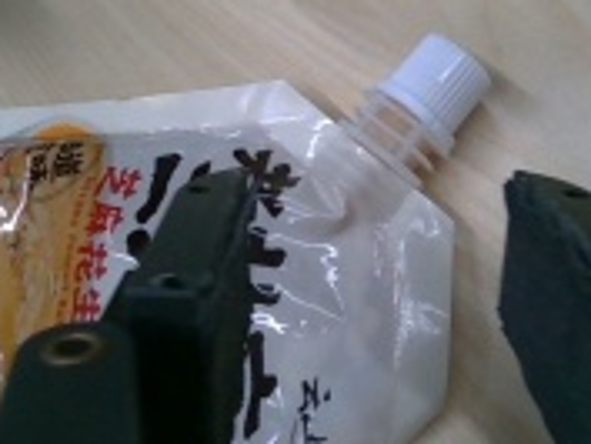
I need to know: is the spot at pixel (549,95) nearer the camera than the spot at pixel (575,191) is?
no
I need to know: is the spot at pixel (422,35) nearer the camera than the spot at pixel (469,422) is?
no
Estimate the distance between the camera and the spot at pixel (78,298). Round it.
I'd estimate 15 centimeters.
